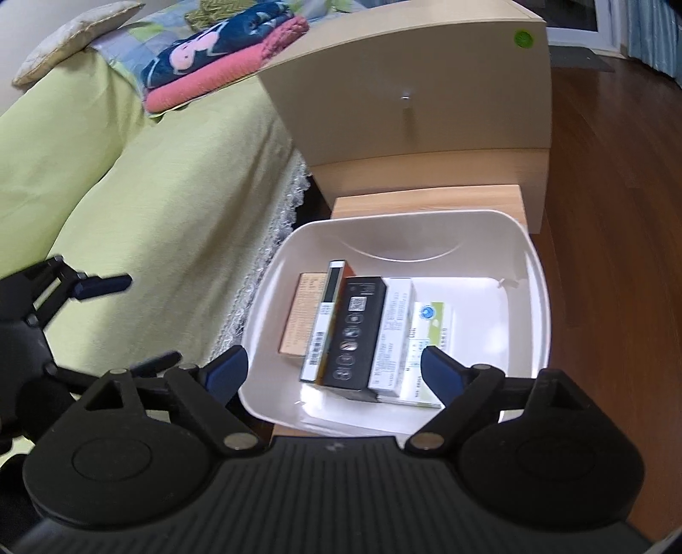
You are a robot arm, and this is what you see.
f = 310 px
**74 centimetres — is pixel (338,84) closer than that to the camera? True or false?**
True.

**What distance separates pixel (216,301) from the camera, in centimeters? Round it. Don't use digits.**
Fifty-one centimetres.

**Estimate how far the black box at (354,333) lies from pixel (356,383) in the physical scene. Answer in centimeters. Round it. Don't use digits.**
Five centimetres.

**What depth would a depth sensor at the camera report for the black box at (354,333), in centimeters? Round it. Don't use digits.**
Thirty-two centimetres.

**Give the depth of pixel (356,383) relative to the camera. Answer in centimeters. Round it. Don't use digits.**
Twenty-nine centimetres.

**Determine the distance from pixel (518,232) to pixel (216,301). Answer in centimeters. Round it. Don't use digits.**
Forty-five centimetres.

